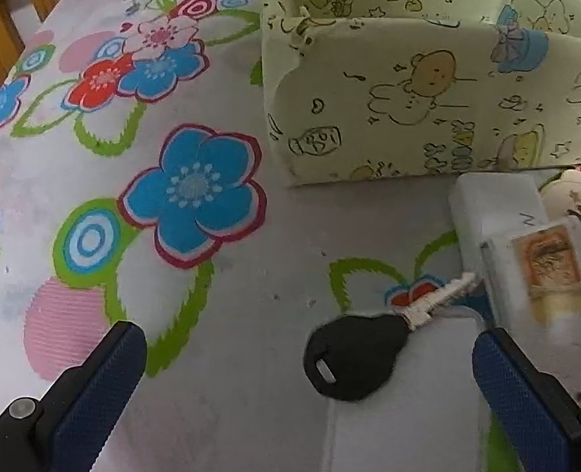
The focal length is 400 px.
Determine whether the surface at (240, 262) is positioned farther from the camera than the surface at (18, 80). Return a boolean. False
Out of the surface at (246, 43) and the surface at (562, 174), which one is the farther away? The surface at (246, 43).
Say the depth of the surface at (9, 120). 0.263 metres.
